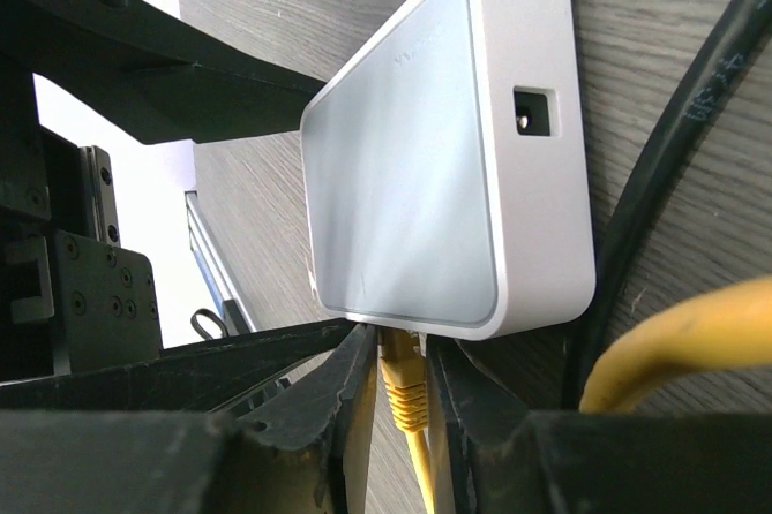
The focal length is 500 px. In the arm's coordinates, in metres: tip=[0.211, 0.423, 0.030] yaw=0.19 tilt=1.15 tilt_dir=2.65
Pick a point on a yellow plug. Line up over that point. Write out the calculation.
Yellow plug: at (402, 362)
Where the gripper would land: (399, 334)
Error right in the picture ≈ 0.013 m
Error up in the picture ≈ -0.002 m
Picture right, in the arm's axes = (cos(yaw), sin(yaw)) = (cos(0.19), sin(0.19)) = (0.982, 0.189)
Picture up, in the arm's axes = (-sin(yaw), cos(yaw)) = (-0.189, 0.982)
Move = error right × picture right + error up × picture up = 0.013 × (0.982, 0.189) + (-0.002) × (-0.189, 0.982) = (0.013, 0.000) m
Target = tip + move = (0.211, 0.423) + (0.013, 0.000) = (0.224, 0.423) m
Length of the move = √(0.013² + 0.000²) = 0.013 m
Lined up to begin with (within 0.02 m)? 0.013 < 0.02, so yes
